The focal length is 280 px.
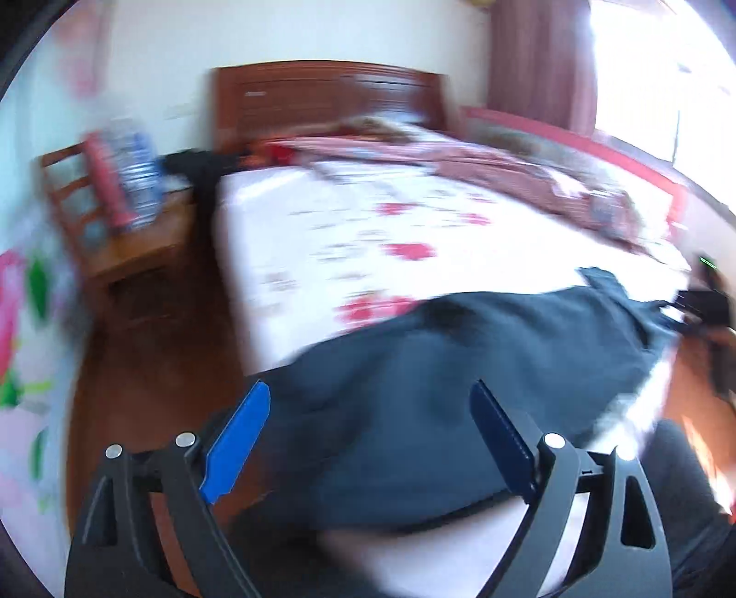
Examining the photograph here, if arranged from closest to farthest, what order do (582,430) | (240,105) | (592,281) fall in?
(582,430), (592,281), (240,105)

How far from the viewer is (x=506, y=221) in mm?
750

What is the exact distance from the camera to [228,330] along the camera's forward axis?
1099 millimetres

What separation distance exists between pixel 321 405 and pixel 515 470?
191mm

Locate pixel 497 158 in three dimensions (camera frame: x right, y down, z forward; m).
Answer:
(0.607, -0.700, 1.084)

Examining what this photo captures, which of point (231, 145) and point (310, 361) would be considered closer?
point (310, 361)

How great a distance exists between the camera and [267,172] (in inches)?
44.06

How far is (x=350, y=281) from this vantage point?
45.7 cm

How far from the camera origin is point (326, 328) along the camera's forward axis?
0.37 meters

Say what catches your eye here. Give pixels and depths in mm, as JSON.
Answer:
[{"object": "wooden chair", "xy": [146, 247], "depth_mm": 666}, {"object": "bed", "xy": [368, 239], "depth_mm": 582}, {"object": "headboard", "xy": [322, 97], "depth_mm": 1515}, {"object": "dark navy pants", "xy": [460, 368], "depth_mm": 280}]

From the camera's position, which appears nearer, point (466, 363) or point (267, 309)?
point (466, 363)

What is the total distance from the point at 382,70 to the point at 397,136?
2.664 ft

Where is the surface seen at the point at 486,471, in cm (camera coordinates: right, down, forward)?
(10.1, 13.8, 19.7)

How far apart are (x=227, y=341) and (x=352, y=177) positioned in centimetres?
80.8

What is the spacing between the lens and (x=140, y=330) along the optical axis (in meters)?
0.79

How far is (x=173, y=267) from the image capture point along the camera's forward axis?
0.70m

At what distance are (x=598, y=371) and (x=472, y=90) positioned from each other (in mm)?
2936

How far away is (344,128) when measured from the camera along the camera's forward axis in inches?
67.56
